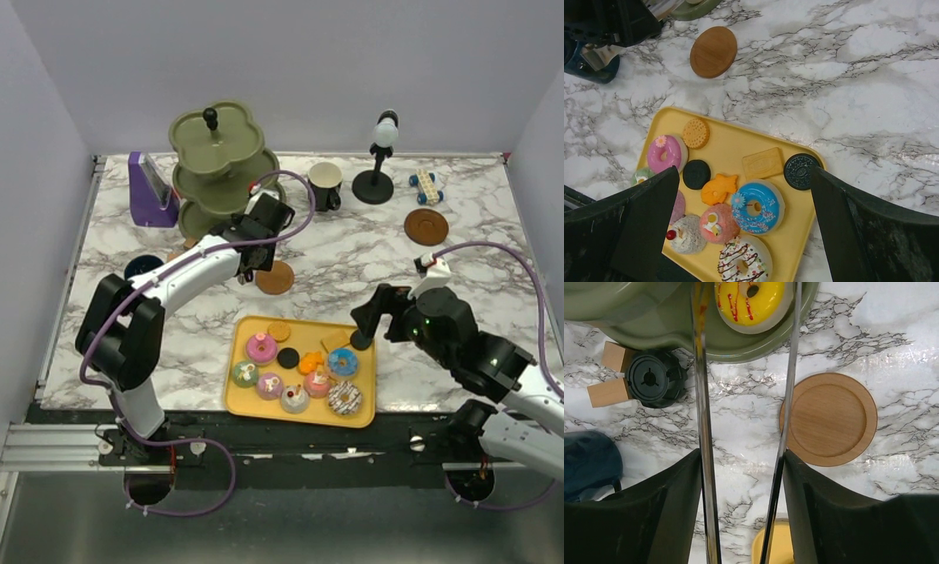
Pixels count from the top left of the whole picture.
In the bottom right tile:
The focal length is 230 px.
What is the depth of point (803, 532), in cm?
9.0
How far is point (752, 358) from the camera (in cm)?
21.7
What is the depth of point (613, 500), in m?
0.07
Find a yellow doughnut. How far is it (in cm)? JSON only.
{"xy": [750, 299], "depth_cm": 18.6}
